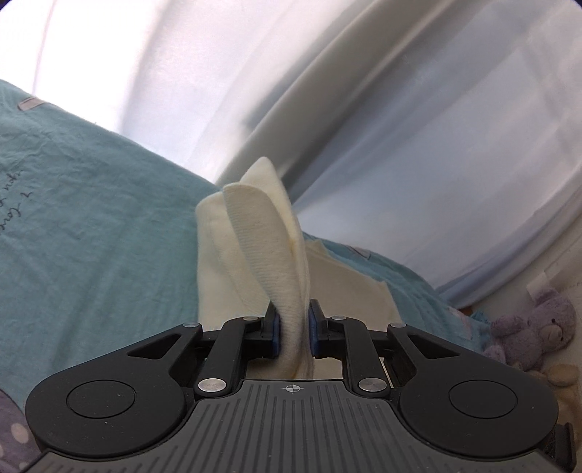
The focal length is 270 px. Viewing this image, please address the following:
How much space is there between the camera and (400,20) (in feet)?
0.750

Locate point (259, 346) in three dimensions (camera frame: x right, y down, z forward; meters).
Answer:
(-0.011, 0.038, 0.093)

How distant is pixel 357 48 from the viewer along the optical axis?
0.260 meters

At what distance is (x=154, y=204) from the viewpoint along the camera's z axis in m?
0.277

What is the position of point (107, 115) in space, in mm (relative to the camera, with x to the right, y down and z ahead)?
(-276, -188, 306)

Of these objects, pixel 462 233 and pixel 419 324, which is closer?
pixel 419 324

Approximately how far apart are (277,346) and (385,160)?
416 mm

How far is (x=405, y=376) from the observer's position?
70mm

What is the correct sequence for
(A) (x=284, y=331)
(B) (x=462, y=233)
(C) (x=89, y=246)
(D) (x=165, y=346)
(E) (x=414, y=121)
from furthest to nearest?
(B) (x=462, y=233) > (E) (x=414, y=121) > (C) (x=89, y=246) > (A) (x=284, y=331) > (D) (x=165, y=346)

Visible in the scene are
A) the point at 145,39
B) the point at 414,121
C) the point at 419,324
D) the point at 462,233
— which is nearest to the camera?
the point at 145,39

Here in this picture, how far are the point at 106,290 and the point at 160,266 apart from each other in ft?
0.207

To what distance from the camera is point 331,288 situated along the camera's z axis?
0.362 metres

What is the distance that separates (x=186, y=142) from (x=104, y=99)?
0.153m

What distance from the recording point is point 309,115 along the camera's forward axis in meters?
0.336

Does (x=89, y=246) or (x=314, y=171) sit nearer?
(x=89, y=246)

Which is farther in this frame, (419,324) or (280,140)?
(419,324)

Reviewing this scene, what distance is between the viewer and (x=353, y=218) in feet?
1.757

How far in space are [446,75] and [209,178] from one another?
41.1 centimetres

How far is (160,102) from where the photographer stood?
311 millimetres

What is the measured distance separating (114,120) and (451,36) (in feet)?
1.694

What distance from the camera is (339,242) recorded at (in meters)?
0.584

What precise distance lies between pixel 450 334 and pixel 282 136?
1.737ft

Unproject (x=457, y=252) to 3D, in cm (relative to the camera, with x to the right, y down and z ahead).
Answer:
(44.0, 2.9, 62.1)
